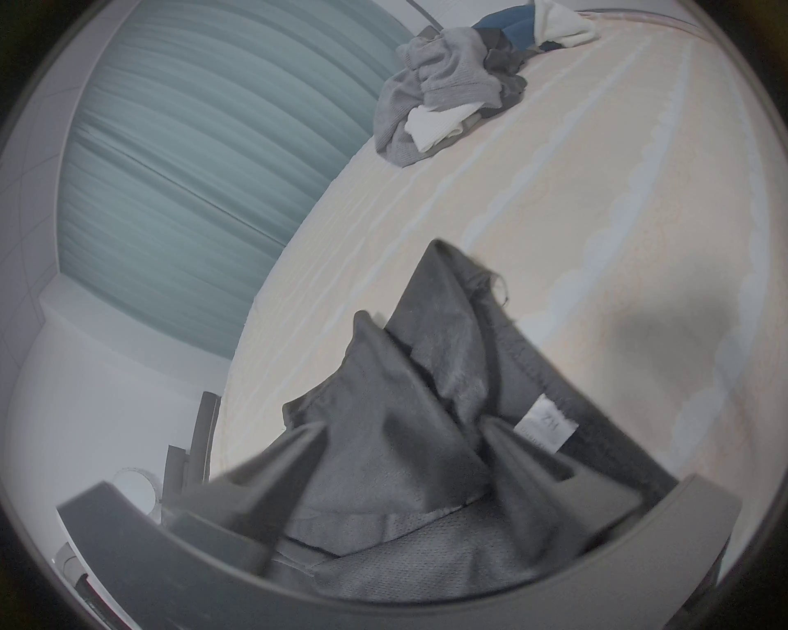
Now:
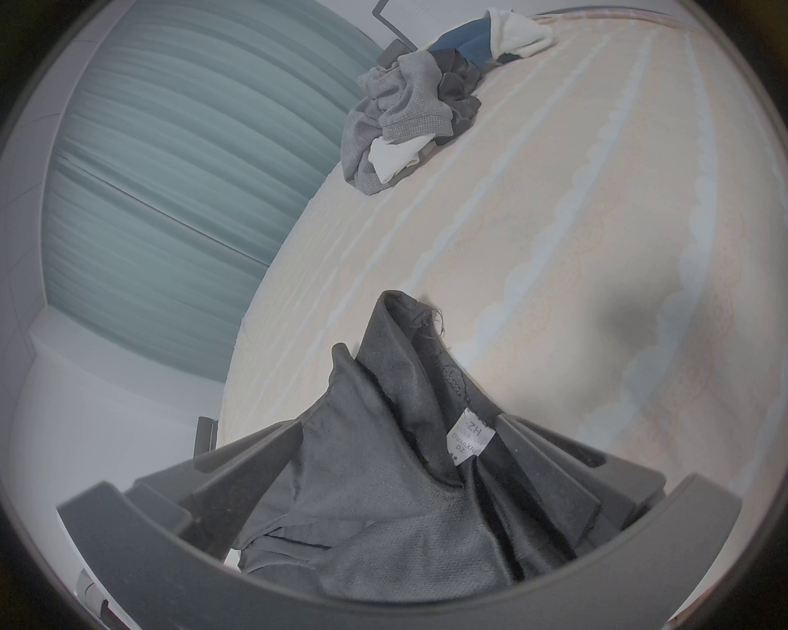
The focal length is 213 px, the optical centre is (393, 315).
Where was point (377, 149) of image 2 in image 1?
[416, 117]
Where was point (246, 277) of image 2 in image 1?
[261, 256]
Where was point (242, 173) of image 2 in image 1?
[264, 150]
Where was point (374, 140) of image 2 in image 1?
[413, 110]
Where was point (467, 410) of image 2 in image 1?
[542, 397]
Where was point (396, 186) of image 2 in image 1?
[434, 156]
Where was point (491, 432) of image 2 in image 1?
[572, 426]
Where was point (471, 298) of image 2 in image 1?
[542, 264]
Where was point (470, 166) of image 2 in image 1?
[524, 135]
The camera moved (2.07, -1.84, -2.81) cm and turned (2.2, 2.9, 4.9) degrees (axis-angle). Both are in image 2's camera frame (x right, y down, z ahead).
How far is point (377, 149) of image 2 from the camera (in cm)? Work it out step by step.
Match in image 1: (416, 117)
Lens distortion: too large to triangulate
Estimated depth ≈ 25.5 cm
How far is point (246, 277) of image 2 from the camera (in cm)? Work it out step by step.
Match in image 1: (261, 256)
Lens distortion: too large to triangulate
Estimated depth ≈ 145.9 cm
